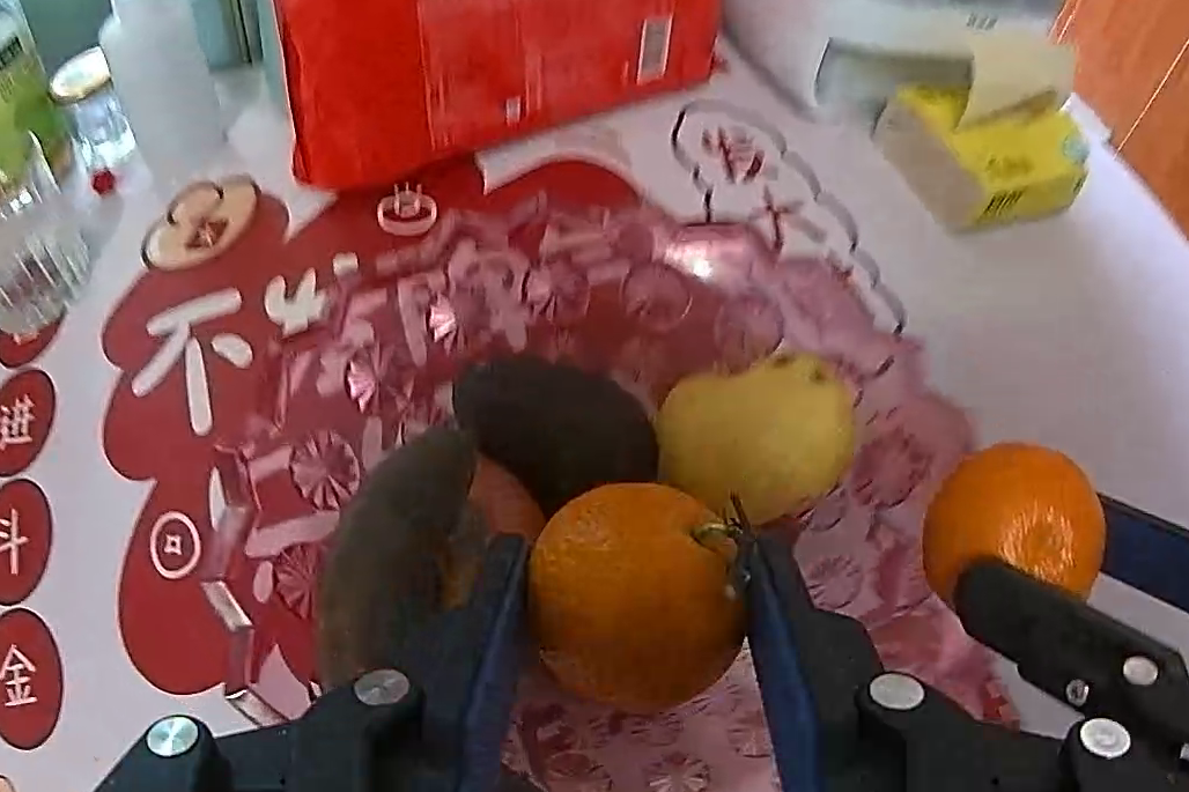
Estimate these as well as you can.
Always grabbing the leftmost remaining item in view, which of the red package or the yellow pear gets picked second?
the yellow pear

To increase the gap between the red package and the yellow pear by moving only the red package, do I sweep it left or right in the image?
left

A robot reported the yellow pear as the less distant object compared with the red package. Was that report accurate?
yes

